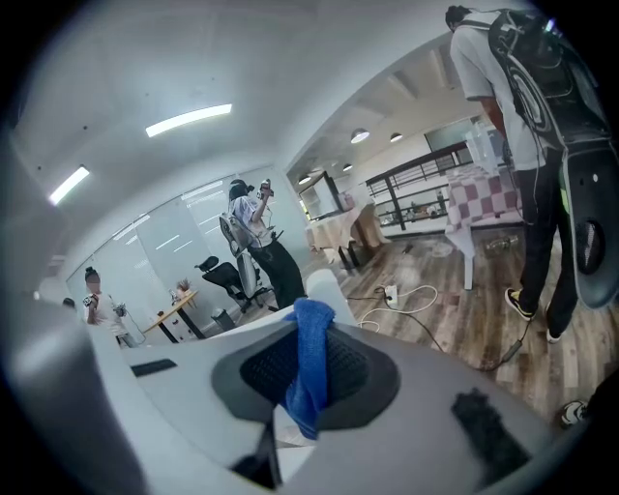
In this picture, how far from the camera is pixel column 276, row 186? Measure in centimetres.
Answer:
308.4
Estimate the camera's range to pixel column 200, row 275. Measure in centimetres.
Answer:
218.5
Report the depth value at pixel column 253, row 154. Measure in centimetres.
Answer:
282.4
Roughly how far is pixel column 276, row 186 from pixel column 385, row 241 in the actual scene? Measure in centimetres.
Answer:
253.4
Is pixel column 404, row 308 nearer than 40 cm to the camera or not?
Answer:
no
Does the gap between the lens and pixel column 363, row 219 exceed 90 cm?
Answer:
yes
